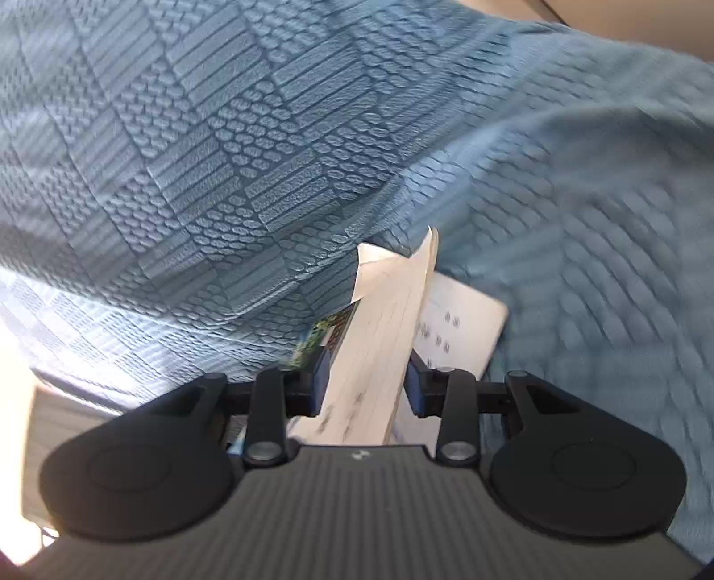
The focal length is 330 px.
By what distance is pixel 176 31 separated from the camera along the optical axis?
13.3cm

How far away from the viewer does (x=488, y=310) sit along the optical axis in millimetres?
144

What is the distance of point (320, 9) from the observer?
145 mm

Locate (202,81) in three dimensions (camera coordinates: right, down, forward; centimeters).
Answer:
(-9.6, -12.0, 15.6)

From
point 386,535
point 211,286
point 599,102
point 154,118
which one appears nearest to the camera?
point 386,535

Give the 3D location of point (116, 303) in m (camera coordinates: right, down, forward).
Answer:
(-0.202, 0.018, 0.218)

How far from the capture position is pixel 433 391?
9.2 cm

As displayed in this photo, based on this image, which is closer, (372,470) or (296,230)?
(372,470)

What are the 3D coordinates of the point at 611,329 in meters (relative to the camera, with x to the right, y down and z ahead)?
(0.089, 0.017, 0.093)

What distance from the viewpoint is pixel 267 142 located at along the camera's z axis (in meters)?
0.186

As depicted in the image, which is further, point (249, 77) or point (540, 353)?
point (249, 77)

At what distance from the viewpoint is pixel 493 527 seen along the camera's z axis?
3.7 centimetres

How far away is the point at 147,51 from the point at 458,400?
23.9 cm

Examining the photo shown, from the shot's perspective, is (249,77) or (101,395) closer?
(249,77)

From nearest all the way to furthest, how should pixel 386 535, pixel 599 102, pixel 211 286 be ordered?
pixel 386 535, pixel 599 102, pixel 211 286

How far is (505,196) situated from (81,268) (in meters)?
0.301

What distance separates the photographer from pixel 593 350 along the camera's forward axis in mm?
98

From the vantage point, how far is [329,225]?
0.739 ft

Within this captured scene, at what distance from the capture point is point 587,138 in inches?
4.24

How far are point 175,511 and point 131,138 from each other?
216 mm

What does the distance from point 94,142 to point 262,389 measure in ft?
0.690

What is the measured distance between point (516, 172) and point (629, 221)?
0.217 feet

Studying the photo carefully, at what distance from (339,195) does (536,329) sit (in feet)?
0.485
